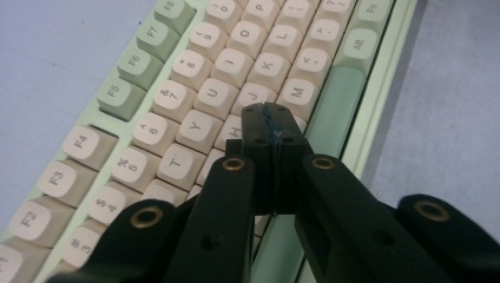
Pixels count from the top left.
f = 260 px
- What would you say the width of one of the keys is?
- 1.8 centimetres
